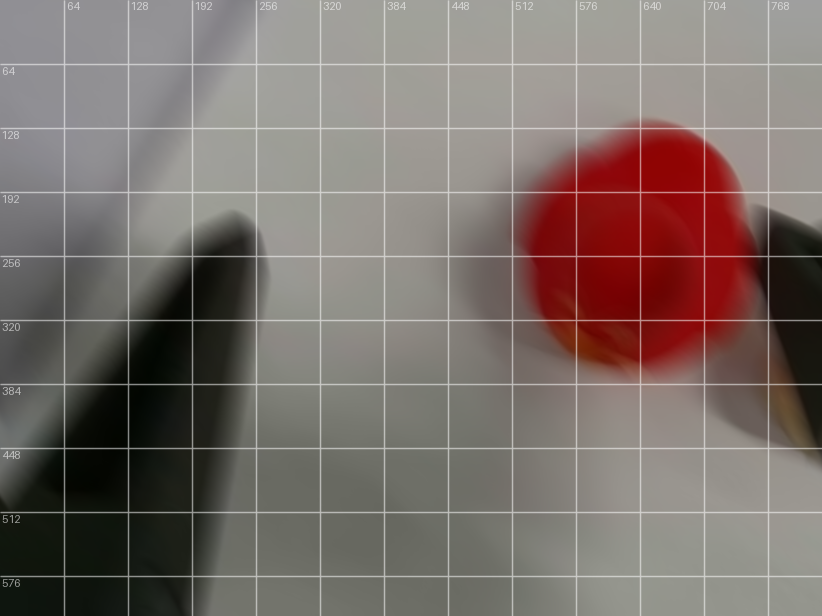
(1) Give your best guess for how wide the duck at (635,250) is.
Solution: 1.9 inches
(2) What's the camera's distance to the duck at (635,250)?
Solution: 6.0 inches
